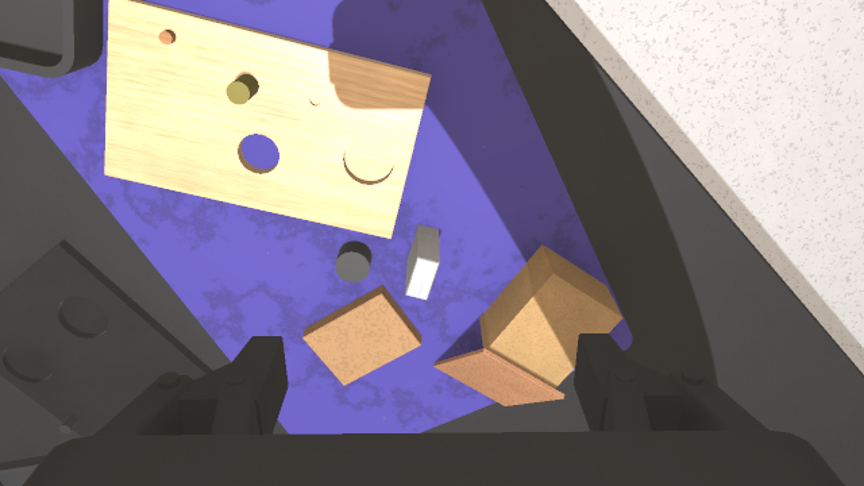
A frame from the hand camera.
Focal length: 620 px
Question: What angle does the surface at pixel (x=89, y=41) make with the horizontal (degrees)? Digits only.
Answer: 90

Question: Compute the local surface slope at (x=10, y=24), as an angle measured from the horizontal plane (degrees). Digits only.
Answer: 0

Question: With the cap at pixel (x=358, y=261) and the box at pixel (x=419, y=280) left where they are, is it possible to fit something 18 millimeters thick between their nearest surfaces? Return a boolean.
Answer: True

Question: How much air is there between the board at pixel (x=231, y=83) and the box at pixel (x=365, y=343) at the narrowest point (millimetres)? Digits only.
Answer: 47

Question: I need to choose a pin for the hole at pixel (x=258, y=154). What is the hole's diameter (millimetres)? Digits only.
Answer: 30

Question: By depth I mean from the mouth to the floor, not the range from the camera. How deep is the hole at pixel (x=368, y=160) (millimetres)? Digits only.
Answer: 9

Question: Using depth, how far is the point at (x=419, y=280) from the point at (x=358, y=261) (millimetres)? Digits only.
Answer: 61

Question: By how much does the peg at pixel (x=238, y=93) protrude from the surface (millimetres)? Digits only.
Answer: 25

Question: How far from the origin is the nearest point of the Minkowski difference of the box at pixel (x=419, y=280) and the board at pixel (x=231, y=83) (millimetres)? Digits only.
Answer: 18

